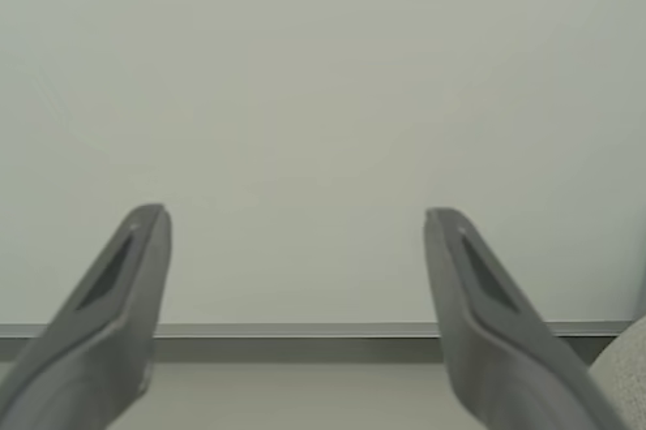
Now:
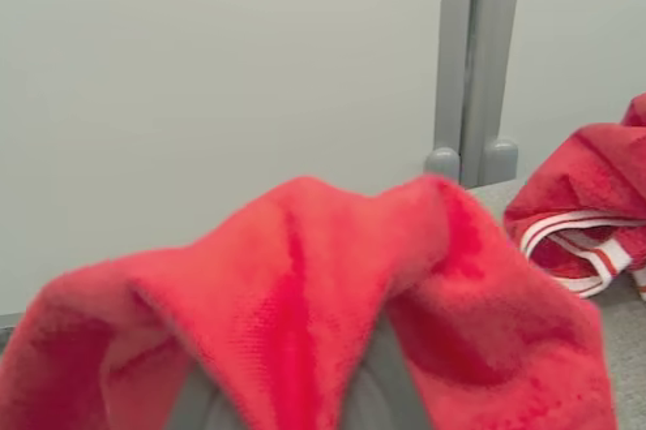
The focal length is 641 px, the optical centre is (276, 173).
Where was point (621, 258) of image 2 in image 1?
out of view
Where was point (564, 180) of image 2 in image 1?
out of view
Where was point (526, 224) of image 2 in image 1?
out of view
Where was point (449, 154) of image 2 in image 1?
out of view
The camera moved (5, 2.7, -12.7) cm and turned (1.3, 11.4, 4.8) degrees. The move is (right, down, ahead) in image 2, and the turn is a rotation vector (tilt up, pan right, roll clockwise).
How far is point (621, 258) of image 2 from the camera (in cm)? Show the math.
In image 1: out of view, so can't triangulate
Estimated depth ≈ 30.4 cm
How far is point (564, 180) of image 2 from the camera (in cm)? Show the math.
In image 1: out of view, so can't triangulate
Estimated depth ≈ 33.8 cm
